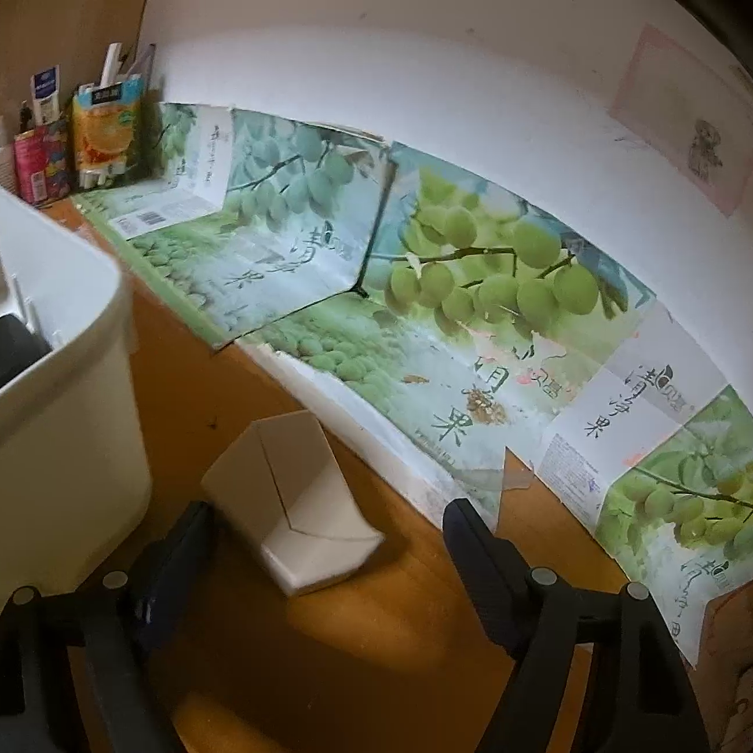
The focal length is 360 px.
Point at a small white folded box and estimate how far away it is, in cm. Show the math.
Position in the image: (297, 497)
Endpoints: (240, 534), (343, 475)
Apparent span = √((343 - 240)² + (534 - 475)²) = 119 px
Actual span ≈ 3.7 cm
Distance from the camera = focal length × actual span / apparent span = 360 × 3.7 / 119 = 11.2 cm
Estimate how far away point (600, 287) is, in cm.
12.6
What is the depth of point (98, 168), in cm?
26.9
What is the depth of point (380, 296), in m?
0.223
